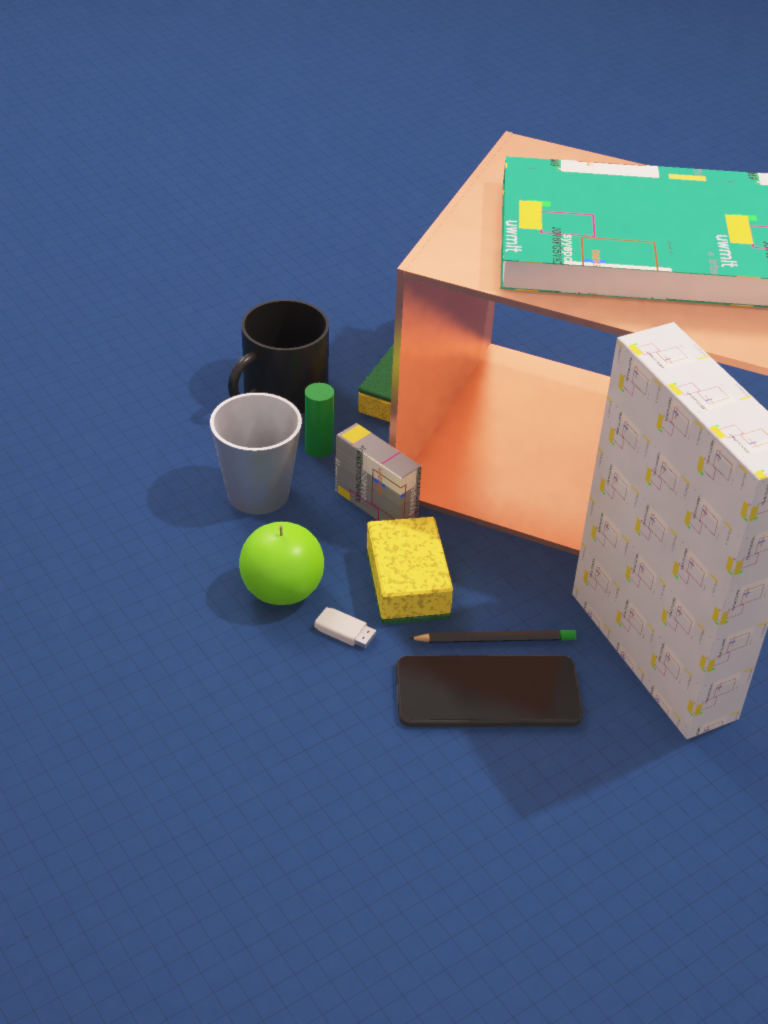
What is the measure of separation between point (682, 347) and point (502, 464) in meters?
0.341

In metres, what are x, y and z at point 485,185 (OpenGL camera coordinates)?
(0.092, 0.295, -1.309)

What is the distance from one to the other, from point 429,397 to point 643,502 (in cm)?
32.0

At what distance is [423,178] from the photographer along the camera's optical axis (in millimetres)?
1814

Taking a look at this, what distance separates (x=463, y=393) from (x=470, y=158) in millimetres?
499

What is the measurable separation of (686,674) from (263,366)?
0.528 metres

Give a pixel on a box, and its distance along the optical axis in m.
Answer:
[679, 528], 1.090 m

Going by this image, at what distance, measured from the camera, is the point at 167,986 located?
995mm

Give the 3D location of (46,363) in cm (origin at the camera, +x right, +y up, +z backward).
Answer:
(-35.0, 15.4, -150.7)

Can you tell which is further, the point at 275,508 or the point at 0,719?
the point at 275,508

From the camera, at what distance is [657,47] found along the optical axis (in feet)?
6.940

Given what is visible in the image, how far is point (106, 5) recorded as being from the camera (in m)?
2.156

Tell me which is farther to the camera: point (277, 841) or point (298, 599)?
point (298, 599)

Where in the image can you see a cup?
[256, 468]

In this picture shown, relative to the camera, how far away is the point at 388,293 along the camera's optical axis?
63.92 inches

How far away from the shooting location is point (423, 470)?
1.392 m

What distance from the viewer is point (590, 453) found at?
142.0cm

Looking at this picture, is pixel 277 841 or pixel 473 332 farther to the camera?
pixel 473 332

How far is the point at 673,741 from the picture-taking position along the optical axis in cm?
116.7
